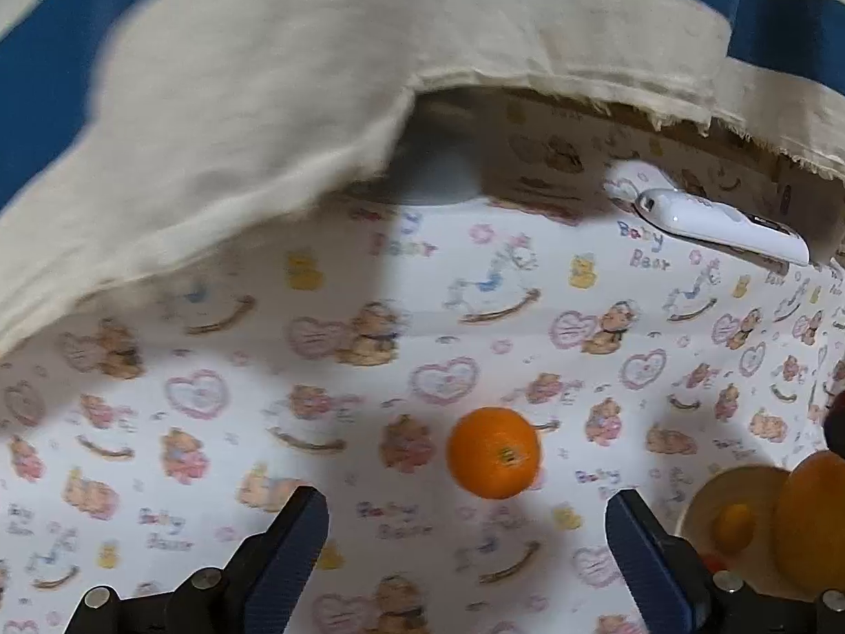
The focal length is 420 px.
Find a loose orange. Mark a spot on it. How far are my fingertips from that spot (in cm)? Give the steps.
Where the fingertips would meet: pixel (462, 489), depth ≈ 13.1 cm
Loose orange: pixel (495, 451), depth ≈ 21.2 cm
Ahead = object depth − fingertip depth = 21.2 − 13.1 = 8.1 cm
Right of the fingertips ≈ 1.6 cm
Down from the fingertips ≈ 0.2 cm
Total distance = √(ahead² + right² + down²) = √(8.1² + 1.6² + 0.2²) = 8.3 cm
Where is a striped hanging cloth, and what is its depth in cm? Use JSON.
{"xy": [259, 91], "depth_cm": 4.7}
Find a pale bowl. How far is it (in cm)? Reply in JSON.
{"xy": [727, 491], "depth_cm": 22.0}
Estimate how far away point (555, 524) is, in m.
0.22
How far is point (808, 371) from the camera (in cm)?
30.9
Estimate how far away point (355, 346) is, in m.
0.20
